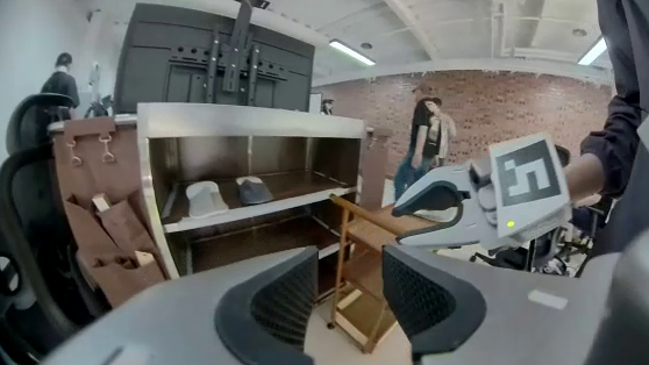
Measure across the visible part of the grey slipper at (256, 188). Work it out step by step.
True size ≈ 9.8 cm
Edges: (238, 193), (267, 186)
Size in pixels = √((267 − 238)² + (193 − 186)²) = 30 px
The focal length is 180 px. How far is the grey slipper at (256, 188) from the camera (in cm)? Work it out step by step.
Depth = focal length × true size ÷ size in pixels = 180 × 9.8 ÷ 30 = 58.8 cm
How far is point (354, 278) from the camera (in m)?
0.666
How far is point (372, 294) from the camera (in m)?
0.593
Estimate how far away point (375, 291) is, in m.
0.607
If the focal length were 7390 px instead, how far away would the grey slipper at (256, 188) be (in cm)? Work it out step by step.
Depth = focal length × true size ÷ size in pixels = 7390 × 9.8 ÷ 30 = 2414.1 cm
